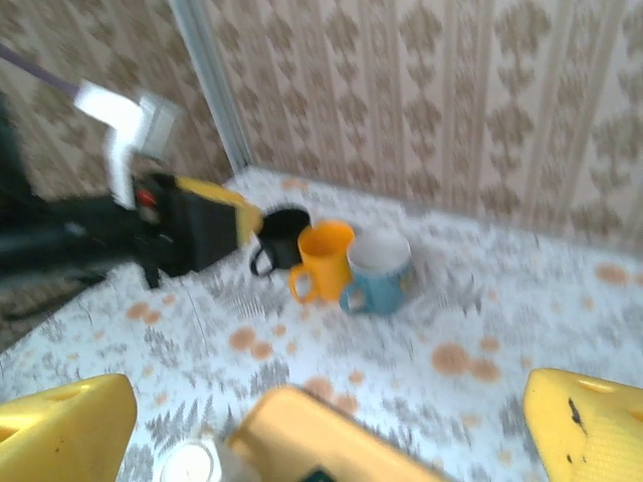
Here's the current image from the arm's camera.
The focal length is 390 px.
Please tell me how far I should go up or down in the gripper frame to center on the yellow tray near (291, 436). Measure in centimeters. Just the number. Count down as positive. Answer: +32.3
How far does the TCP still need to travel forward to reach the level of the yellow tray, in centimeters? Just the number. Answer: 24.3
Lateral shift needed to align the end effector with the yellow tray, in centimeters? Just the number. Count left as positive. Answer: +3.7
